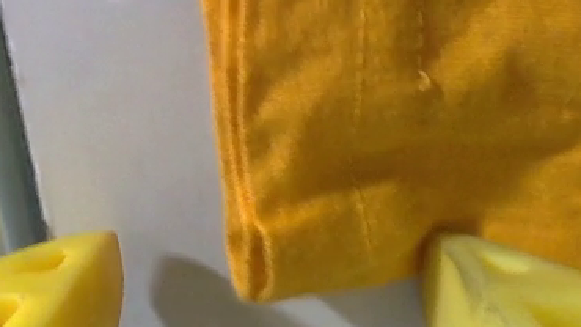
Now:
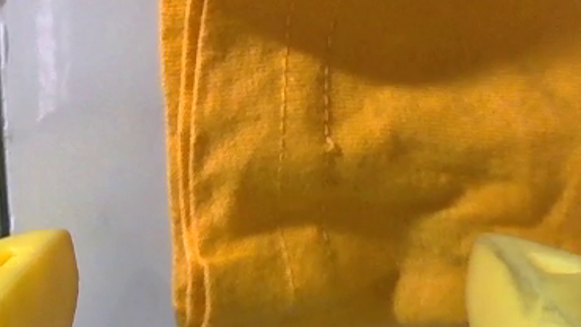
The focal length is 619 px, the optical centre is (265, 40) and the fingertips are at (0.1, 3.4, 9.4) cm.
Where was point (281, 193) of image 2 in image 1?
[358, 139]
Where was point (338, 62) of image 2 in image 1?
out of view
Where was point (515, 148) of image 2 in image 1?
out of view
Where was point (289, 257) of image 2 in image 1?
[366, 210]
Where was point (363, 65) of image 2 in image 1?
out of view
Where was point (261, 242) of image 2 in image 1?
[332, 199]
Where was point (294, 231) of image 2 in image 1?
[371, 185]
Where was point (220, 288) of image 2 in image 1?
[284, 256]
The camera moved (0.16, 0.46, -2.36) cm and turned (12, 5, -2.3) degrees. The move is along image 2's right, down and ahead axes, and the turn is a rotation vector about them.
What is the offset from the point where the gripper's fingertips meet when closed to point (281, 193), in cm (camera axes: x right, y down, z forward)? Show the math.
Match in image 1: (358, 139)
Lens distortion: small
Without the rotation = (358, 139) rotated by (-12, -5, 2.3) degrees = (300, 280)
Disparity in y = 280 - 193 = 87 px
Pixels from centre = 280 - 40 = 240 px
Depth = (focal length * move down - pixels from centre * move ahead) / disparity = (619 * 0.46 - 240 * (-2.36)) / 87 = (284.74 - (-566.4)) / 87 = 851.14 / 87 = 9.8 cm
Right of the camera = (x - centre x) * depth / focal length = (281 - 265) * 9.8 / 619 = 0.3 cm
Down from the camera = (y - centre y) * depth / focal length = (193 - 40) * 9.8 / 619 = 2.4 cm
Offset = (right, down, depth) - fingertips = (0.3, 2.4, 9.8) - (0.1, 3.4, 9.4) = (0.2, -1.0, 0.4) cm
Would closing now pinch that exact spot? maybe
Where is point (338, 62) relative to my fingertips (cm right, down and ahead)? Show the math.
Match in image 1: out of view, so can't triangulate
Depth by eye ≈ 9.8 cm
Right of the camera = (x - centre x) * depth / focal length = (338 - 265) * 9.8 / 619 = 1.2 cm
Down from the camera = (y - centre y) * depth / focal length = (62 - 40) * 9.8 / 619 = 0.3 cm
Offset = (right, down, depth) - fingertips = (1.2, 0.3, 9.8) - (0.1, 3.4, 9.4) = (1.1, -3.1, 0.4) cm
Would closing now pinch that exact spot? no
